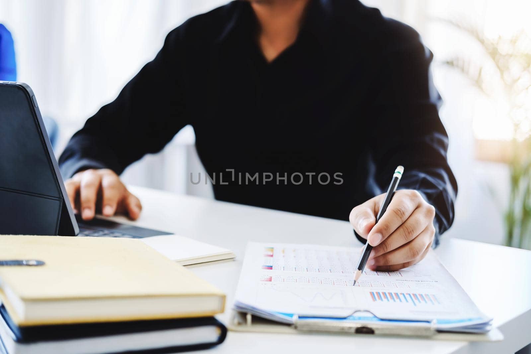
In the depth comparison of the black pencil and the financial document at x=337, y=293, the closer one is the financial document.
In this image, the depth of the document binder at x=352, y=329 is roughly twenty-three inches.
